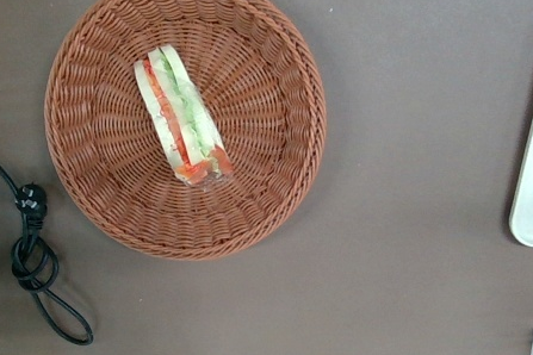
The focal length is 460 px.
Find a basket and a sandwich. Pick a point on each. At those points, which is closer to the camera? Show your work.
Basket: pixel (97, 185), depth ≈ 52.7 cm
Sandwich: pixel (181, 117), depth ≈ 43.7 cm
Depths: 43.7 < 52.7
Closer: sandwich
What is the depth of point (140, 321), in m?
0.61
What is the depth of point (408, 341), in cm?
59.2
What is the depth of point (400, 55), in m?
0.49
